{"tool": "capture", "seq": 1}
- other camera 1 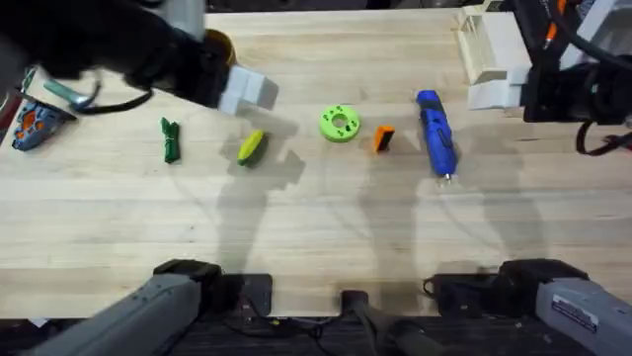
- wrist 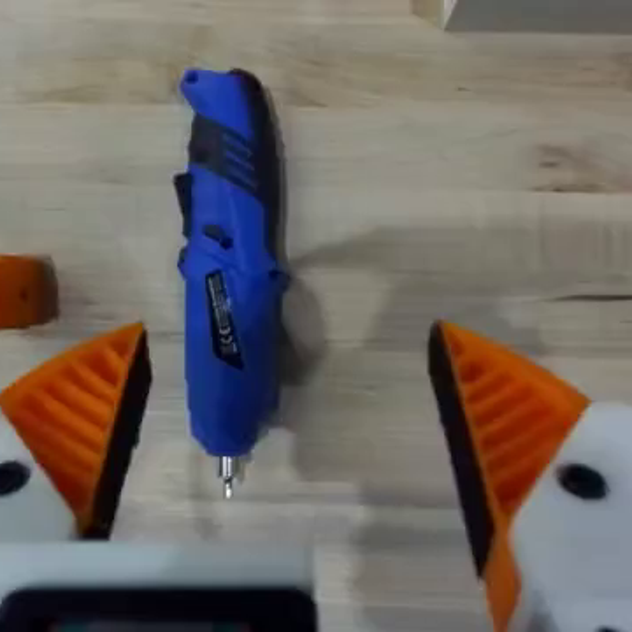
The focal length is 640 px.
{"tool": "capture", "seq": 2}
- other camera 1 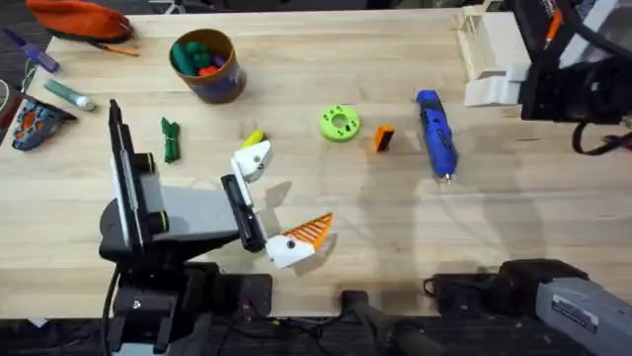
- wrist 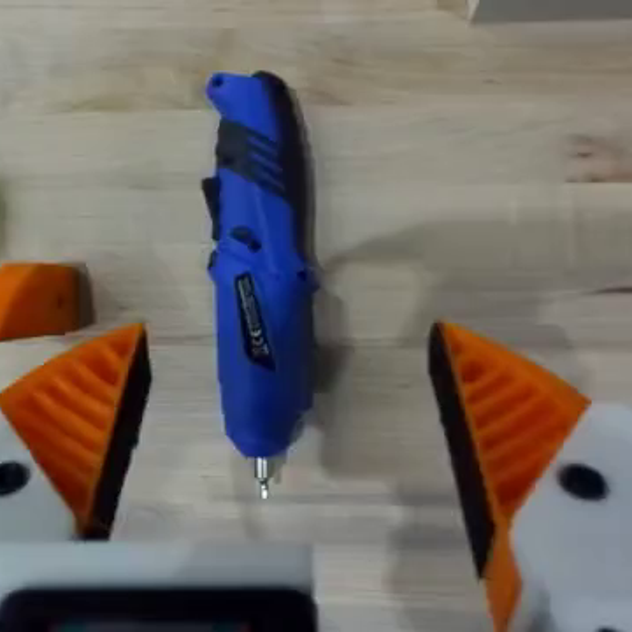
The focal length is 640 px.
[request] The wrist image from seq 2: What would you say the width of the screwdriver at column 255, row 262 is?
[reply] 2.1 inches.
